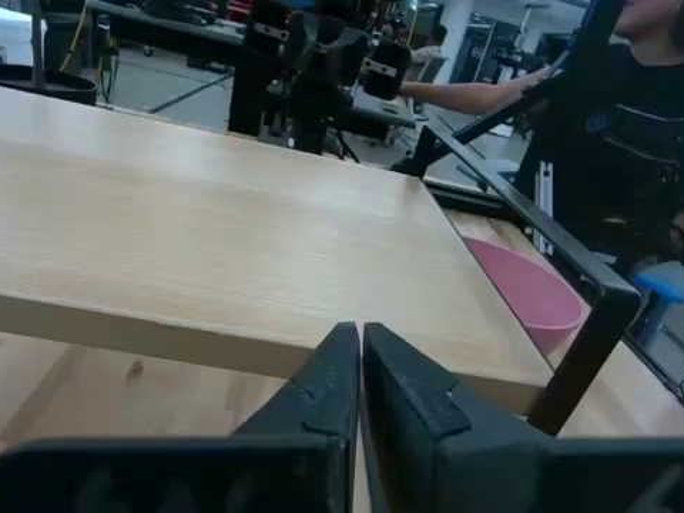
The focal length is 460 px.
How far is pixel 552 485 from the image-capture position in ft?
0.120

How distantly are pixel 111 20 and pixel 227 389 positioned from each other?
105.8cm

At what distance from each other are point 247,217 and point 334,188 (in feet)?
0.235

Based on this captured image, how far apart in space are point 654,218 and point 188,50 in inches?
39.13

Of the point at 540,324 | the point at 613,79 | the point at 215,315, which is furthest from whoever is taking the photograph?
the point at 613,79

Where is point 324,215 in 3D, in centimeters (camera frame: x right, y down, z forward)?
(-0.9, -1.9, 22.1)

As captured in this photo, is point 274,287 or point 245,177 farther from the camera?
point 245,177

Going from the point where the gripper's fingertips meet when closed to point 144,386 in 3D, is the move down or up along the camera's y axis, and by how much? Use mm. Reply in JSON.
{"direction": "down", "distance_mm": 62}

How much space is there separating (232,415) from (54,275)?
179 millimetres

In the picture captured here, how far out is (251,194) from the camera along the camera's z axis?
0.222m

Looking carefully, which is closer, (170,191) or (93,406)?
(170,191)

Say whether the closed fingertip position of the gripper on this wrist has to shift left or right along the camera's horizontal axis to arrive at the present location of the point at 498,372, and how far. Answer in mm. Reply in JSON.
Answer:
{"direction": "right", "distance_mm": 43}

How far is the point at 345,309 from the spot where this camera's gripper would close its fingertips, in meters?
0.045

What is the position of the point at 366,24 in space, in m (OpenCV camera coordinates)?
(0.029, -0.271, 0.543)

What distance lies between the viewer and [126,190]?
192mm

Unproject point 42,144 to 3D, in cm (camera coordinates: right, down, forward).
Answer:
(-14.3, -5.3, 21.1)

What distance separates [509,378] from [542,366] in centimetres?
1.6

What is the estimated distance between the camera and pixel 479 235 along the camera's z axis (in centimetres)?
68.6

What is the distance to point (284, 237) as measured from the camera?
0.191 metres

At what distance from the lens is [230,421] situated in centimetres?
27.9

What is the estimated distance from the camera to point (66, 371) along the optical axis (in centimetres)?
27.7

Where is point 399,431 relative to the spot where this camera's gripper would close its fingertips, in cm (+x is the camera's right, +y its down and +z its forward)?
(0.5, 0.8, -3.5)

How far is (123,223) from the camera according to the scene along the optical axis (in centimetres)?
16.7

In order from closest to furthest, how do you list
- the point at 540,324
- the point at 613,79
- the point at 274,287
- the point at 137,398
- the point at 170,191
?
the point at 274,287 → the point at 170,191 → the point at 137,398 → the point at 540,324 → the point at 613,79

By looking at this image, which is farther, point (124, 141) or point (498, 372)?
point (124, 141)

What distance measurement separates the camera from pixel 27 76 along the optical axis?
52.3 centimetres

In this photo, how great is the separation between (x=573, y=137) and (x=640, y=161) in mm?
116
